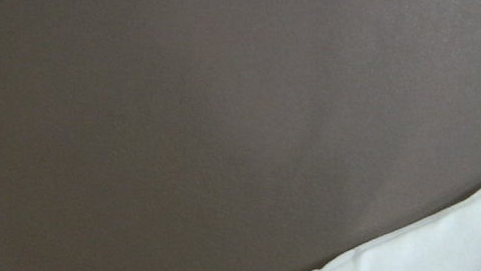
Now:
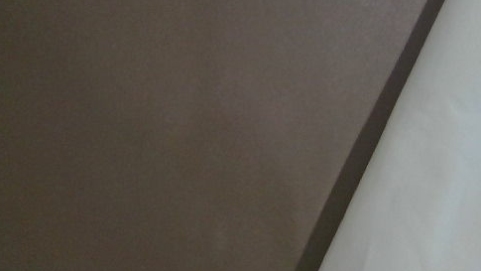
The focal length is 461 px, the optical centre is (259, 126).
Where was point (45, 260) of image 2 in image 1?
out of view
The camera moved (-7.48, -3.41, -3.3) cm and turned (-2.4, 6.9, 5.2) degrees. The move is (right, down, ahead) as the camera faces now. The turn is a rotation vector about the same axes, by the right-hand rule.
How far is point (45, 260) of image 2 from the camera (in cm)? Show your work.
Match in image 1: out of view, so can't triangulate
Depth by eye ≈ 14.6 cm
